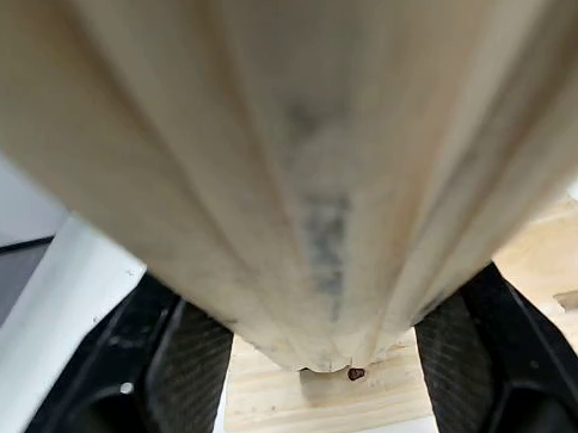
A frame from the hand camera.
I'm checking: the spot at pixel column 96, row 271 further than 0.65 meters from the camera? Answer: Nope
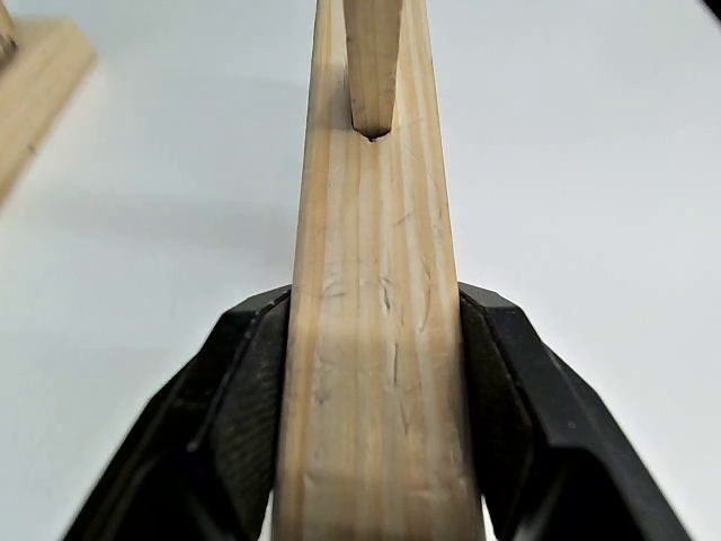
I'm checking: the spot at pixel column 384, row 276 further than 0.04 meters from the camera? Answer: Yep
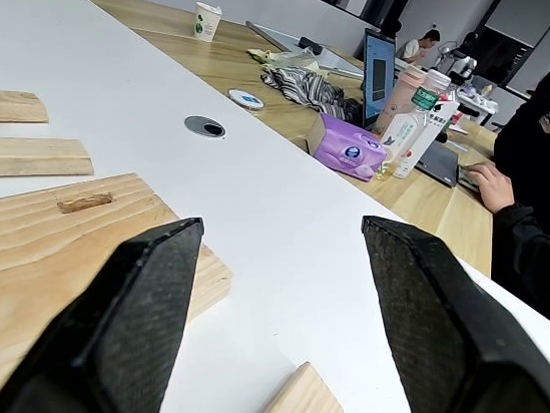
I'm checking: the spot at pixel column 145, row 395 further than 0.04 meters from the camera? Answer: Yep
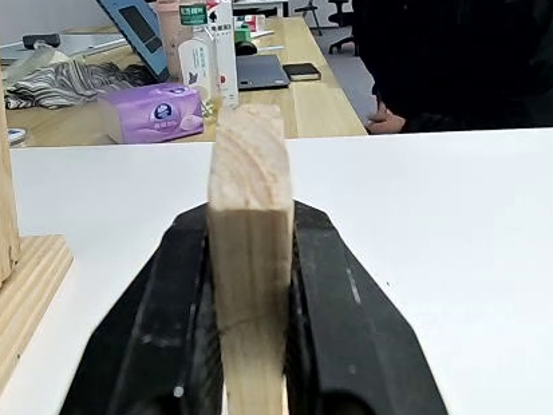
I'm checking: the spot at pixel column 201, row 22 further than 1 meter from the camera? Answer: Nope
